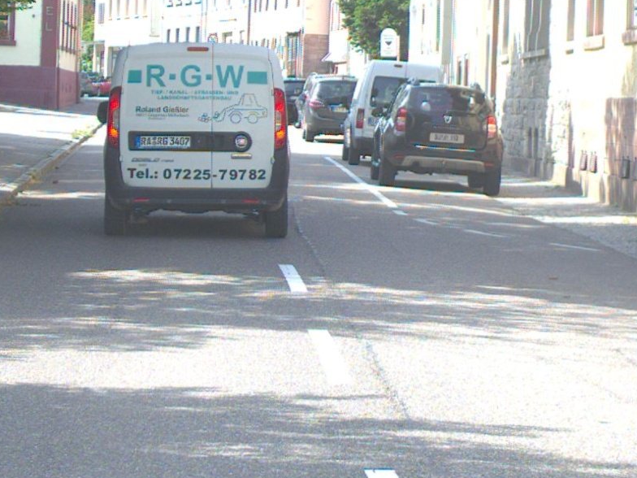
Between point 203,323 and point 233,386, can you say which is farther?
point 203,323

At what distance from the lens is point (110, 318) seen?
55.6ft

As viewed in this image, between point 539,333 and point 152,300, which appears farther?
point 152,300

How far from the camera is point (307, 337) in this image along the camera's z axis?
1590 cm

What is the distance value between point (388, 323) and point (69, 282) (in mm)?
3600

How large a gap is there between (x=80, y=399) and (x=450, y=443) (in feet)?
6.71

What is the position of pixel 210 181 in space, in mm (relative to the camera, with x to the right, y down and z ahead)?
(-995, -520, 25594)

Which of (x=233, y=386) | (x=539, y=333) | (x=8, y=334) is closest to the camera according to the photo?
(x=233, y=386)

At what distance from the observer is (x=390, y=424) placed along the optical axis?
12058 millimetres

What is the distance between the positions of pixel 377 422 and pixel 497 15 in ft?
167

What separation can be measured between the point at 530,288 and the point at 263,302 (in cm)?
287

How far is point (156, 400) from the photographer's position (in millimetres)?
12778

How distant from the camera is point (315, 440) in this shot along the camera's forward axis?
11.4m

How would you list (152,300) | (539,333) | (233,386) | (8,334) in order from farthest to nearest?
(152,300), (539,333), (8,334), (233,386)

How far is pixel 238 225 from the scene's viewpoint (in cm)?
2749

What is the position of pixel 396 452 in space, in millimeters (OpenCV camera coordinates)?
(308, 844, 11164)

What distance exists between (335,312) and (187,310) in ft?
3.08

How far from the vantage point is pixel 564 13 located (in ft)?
167

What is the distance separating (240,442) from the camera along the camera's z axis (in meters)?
11.3

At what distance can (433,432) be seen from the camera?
11.7 meters

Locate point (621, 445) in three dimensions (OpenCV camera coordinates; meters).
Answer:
(1.27, 0.86, 11.73)

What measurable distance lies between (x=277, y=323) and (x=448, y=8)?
61.8 metres
